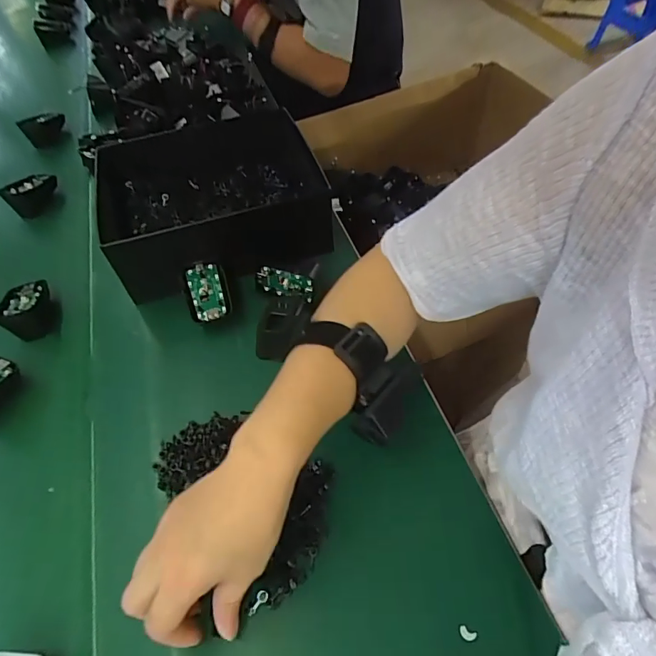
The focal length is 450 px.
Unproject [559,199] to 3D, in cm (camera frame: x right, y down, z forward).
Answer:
(11.6, -6.4, 22.4)

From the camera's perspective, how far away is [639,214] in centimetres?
19.3

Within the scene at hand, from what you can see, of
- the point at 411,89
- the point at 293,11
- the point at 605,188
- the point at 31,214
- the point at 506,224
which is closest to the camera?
the point at 605,188

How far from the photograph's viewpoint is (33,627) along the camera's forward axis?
1.166 ft

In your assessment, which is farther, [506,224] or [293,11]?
[293,11]

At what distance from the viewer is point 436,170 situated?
3.425 ft

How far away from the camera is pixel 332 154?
0.91 metres

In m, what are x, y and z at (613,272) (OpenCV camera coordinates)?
(0.135, -0.026, 0.212)

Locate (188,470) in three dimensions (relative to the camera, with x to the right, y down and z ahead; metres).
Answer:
(-0.114, 0.117, 0.367)

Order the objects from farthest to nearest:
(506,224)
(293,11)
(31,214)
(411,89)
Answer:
(411,89) → (293,11) → (31,214) → (506,224)

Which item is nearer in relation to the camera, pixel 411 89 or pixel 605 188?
pixel 605 188

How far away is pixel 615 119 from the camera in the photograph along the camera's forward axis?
19.5cm

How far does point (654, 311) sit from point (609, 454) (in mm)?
66

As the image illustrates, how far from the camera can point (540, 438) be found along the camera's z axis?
24.6cm

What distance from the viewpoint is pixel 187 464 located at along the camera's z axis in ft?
1.22

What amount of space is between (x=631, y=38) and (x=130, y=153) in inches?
80.85

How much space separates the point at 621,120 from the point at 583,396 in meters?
0.12

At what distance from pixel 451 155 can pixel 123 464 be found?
2.995 ft

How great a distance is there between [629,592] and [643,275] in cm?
13.7

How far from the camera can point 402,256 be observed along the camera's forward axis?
0.33 m

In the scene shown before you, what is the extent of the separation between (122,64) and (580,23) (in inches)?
76.03

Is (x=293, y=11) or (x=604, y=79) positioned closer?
(x=604, y=79)

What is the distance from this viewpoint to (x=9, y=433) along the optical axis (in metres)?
0.42
